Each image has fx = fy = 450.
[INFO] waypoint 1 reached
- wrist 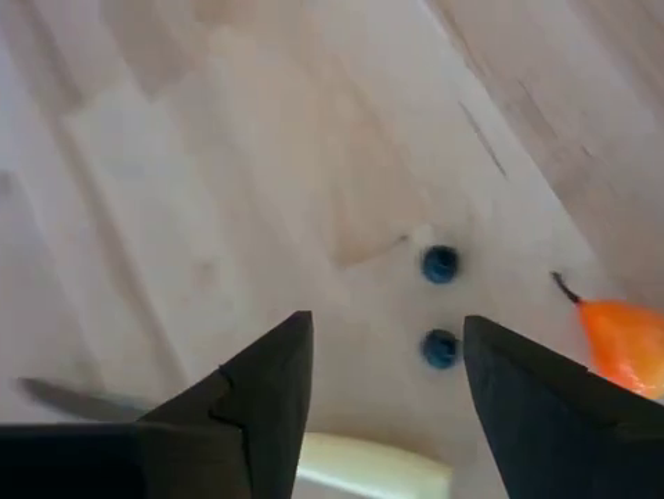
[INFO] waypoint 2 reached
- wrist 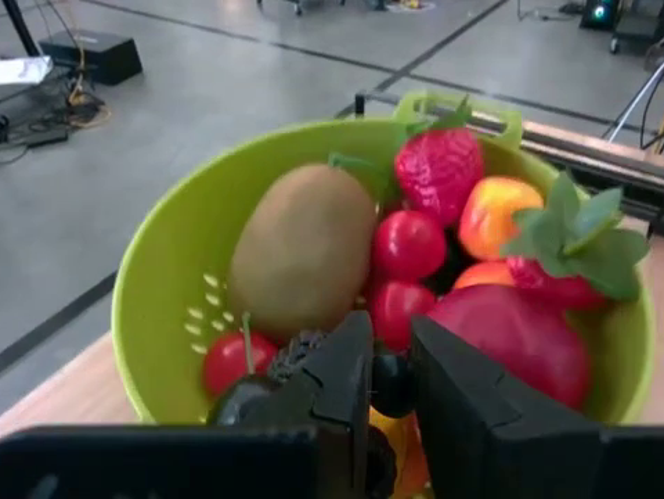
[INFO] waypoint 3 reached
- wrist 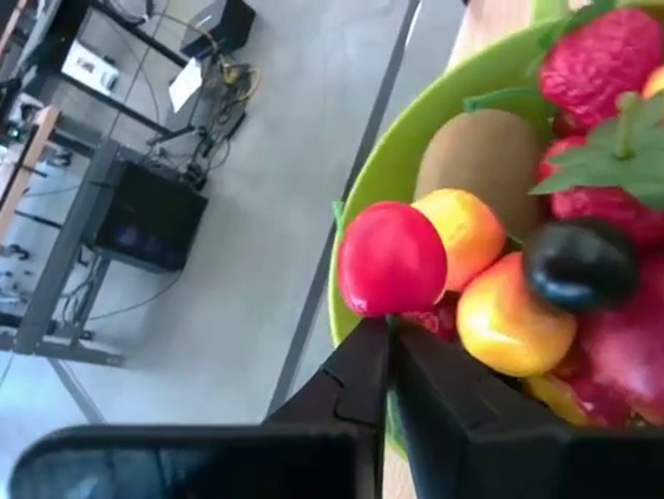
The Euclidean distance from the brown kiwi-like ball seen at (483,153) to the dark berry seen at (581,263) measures 0.06m.
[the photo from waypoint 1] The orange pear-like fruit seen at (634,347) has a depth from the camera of 0.14m.
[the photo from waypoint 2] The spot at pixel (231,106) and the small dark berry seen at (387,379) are 2.77m apart.
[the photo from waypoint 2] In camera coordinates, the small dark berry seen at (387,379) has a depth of 0.10m.
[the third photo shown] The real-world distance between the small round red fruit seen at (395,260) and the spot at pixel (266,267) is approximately 2.03m.
